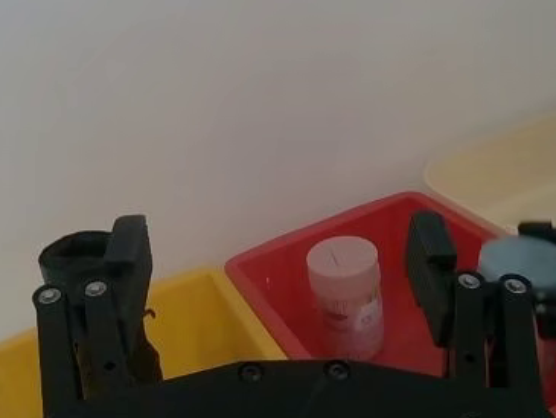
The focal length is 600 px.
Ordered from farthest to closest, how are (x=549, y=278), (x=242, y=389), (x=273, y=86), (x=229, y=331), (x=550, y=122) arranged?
(x=550, y=122)
(x=273, y=86)
(x=229, y=331)
(x=549, y=278)
(x=242, y=389)

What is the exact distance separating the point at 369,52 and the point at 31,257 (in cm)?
33.9

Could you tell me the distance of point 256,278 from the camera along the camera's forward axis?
471 mm

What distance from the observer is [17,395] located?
407mm

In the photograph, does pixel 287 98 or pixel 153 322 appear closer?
pixel 153 322

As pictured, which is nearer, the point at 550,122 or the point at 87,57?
the point at 87,57

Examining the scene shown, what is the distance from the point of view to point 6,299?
0.48 meters

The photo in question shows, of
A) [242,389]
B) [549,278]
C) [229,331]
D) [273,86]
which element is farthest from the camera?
[273,86]

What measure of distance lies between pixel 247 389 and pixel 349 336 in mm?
335

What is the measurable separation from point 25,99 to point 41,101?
12mm

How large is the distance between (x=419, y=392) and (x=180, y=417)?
4.4 cm

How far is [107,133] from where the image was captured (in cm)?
46.6

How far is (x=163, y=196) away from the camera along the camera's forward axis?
0.51 metres

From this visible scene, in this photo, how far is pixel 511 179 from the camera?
61.7cm

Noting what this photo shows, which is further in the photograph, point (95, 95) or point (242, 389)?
point (95, 95)

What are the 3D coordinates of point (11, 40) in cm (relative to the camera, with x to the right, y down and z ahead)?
(-18.7, -11.8, 40.8)

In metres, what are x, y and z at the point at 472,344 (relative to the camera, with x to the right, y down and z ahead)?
(0.045, 0.031, 0.140)

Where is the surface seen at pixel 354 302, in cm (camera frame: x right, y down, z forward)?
(5.3, 6.5, 42.4)

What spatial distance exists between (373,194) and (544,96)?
8.65 inches

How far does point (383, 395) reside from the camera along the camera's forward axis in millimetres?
113

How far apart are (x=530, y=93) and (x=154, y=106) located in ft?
1.32

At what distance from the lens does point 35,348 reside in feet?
1.40

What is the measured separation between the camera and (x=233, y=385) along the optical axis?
0.377 ft
